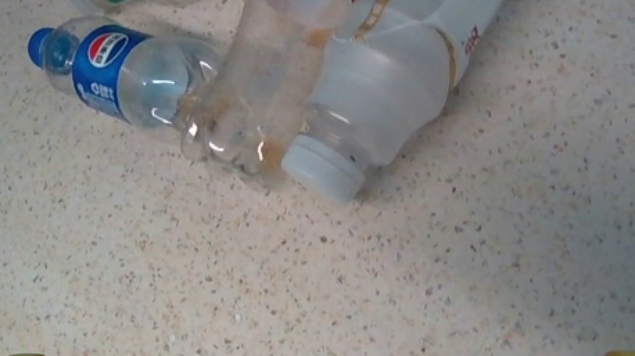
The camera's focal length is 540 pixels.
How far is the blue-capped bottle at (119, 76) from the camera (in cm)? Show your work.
Actual span ≈ 5.3 cm
Edge pixels: (111, 116), (129, 29)
Apparent span = √((129 − 111)² + (116 − 29)²) = 89 px
Depth = focal length × actual span / apparent span = 540 × 5.3 / 89 = 32.2 cm
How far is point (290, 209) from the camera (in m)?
0.306
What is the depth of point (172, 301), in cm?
31.0
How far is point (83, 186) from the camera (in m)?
0.365
